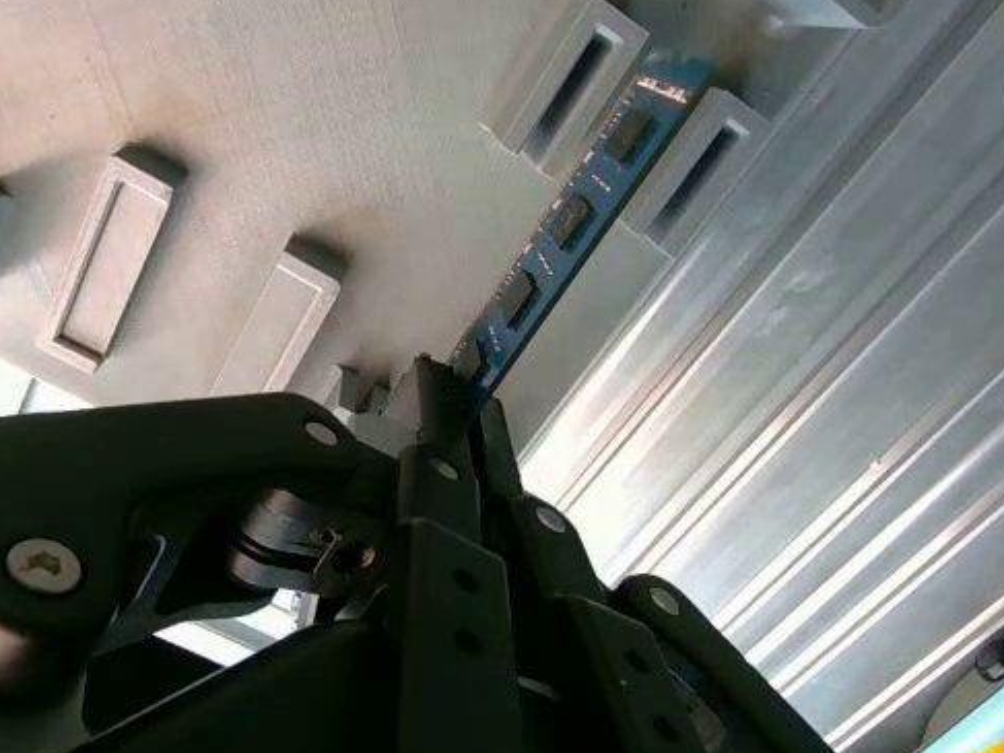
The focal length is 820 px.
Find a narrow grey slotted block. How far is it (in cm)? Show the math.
Pixel: (299, 291)
Opposite edges: (250, 313), (308, 346)
Apparent size = sqrt((308 - 250)**2 + (346 - 313)**2) = 67 px
Physical size ~ 1.8 cm
Distance from the camera = focal length * physical size / apparent size = 820 * 1.8 / 67 = 22.0 cm
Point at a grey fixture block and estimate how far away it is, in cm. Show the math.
Pixel: (135, 188)
Opposite edges: (65, 359), (151, 154)
Apparent size = sqrt((151 - 65)**2 + (359 - 154)**2) = 222 px
Physical size ~ 6.0 cm
Distance from the camera = focal length * physical size / apparent size = 820 * 6.0 / 222 = 22.2 cm
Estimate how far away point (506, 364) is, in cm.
15.5
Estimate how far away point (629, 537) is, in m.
0.272
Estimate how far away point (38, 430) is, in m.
0.092
